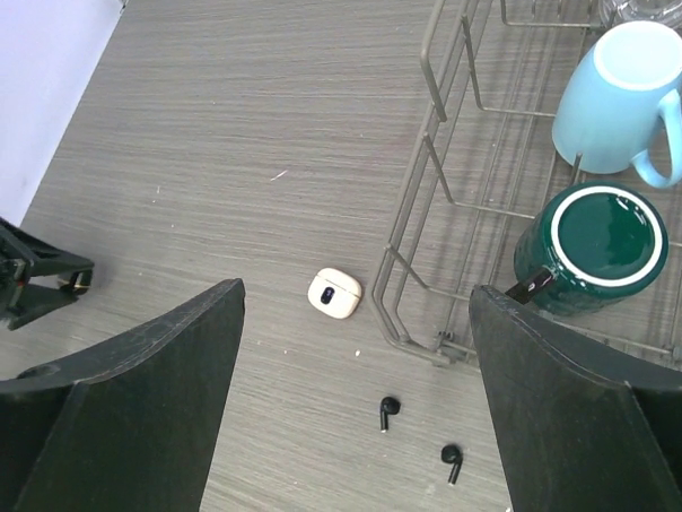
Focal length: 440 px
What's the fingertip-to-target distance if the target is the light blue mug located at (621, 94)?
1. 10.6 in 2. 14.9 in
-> 1
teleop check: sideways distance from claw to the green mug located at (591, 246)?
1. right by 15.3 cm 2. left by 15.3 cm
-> 1
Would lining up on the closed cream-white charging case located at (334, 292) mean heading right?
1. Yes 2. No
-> 2
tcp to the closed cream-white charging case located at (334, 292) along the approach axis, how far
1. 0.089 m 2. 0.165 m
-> 2
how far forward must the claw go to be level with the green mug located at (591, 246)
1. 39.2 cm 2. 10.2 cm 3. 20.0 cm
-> 2
